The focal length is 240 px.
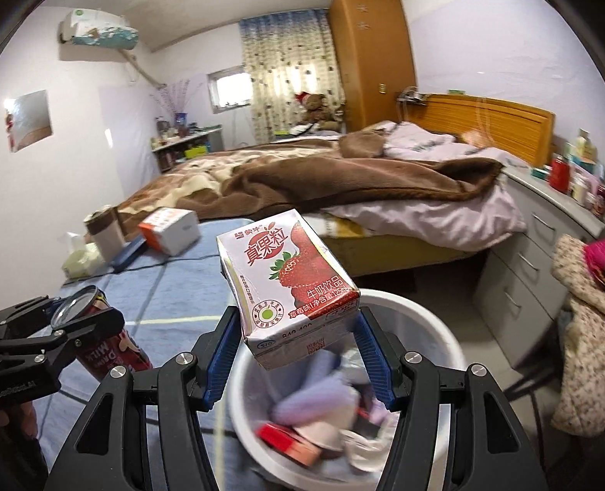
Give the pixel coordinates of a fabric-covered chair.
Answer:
(583, 325)

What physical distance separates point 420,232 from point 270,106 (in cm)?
234.6

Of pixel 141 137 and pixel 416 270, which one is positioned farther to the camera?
pixel 141 137

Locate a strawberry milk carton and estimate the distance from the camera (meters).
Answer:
[289,279], 0.103 meters

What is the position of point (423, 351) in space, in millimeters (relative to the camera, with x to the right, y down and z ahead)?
(147, 126, 240)

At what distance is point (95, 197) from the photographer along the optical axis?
50.28 inches

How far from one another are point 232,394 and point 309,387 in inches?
4.07

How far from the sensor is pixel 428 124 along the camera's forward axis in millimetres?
1415

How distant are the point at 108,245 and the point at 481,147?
1553mm

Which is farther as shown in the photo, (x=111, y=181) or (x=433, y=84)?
(x=111, y=181)

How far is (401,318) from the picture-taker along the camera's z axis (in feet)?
0.873

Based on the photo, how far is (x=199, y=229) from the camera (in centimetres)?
48.3

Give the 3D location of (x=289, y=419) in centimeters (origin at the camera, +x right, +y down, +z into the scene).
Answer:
(-1.3, 20.6, 22.8)

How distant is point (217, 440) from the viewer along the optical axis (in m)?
0.152

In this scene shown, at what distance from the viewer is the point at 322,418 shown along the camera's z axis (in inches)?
8.77

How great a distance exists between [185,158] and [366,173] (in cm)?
227.6

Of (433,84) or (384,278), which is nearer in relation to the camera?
(384,278)

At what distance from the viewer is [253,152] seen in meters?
1.486

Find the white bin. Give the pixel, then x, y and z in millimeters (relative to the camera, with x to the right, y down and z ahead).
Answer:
(428, 317), at (144, 81, 235)

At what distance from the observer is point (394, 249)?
0.667 metres
